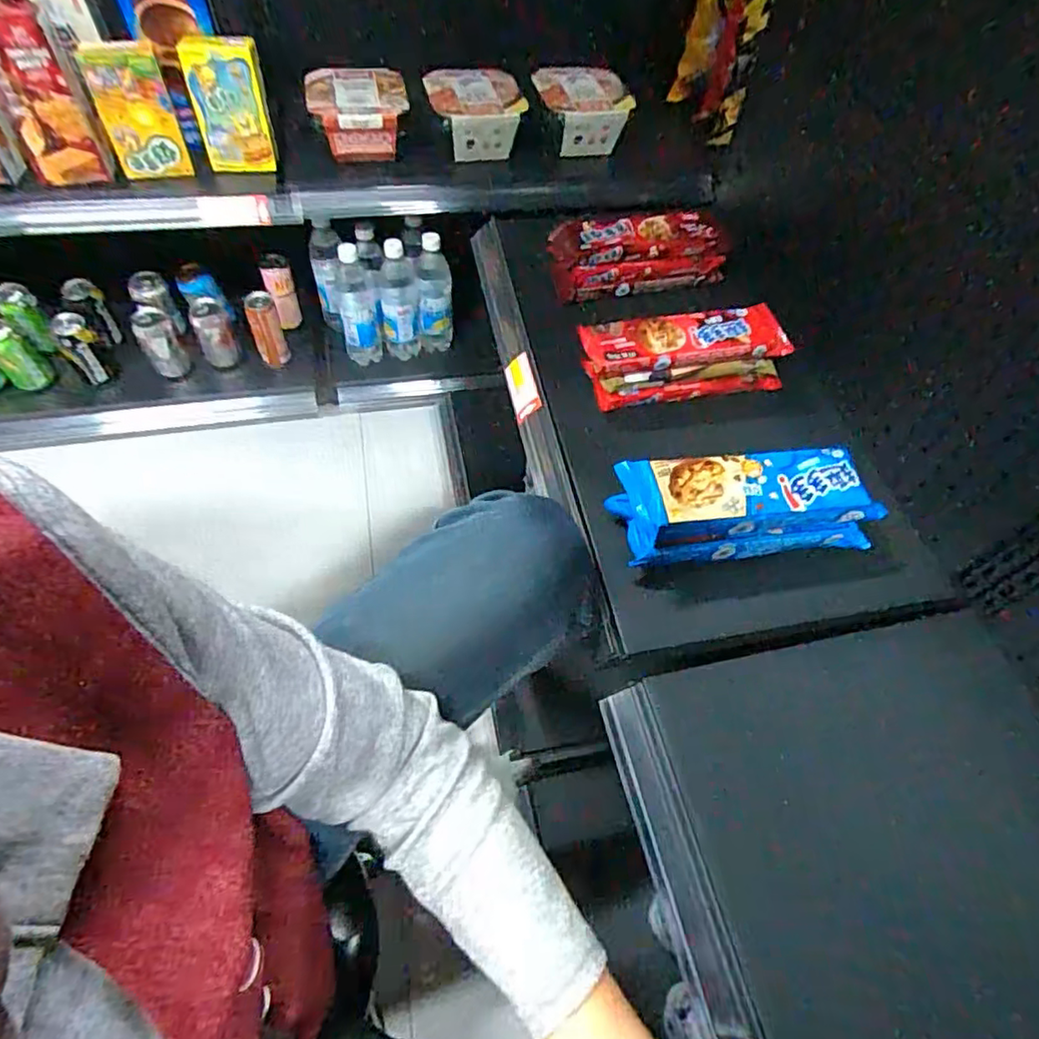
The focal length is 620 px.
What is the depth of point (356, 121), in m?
0.917
